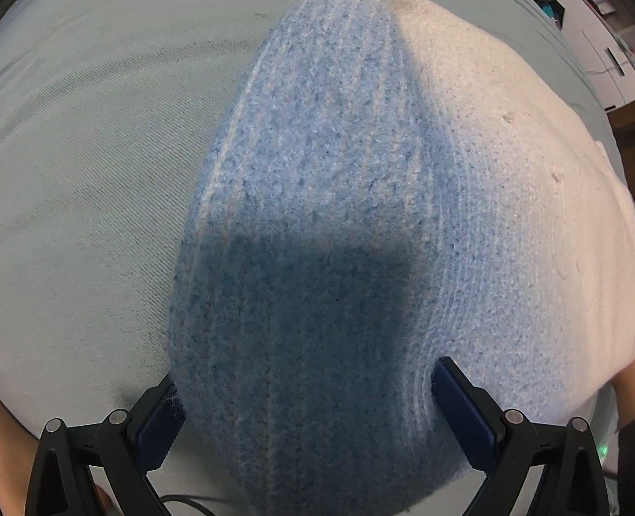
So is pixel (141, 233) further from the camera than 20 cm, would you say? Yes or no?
No

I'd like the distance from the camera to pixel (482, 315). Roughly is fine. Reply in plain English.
Its depth is about 11 cm.

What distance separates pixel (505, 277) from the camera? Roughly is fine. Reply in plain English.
Estimated at 11 cm.

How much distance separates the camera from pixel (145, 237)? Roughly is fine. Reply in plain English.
Close to 10 cm.

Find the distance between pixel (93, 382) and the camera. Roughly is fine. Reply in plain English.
Around 9 cm.

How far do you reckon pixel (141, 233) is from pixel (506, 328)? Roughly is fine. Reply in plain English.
About 18 cm apart.

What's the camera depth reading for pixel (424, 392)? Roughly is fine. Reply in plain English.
10 cm or so.

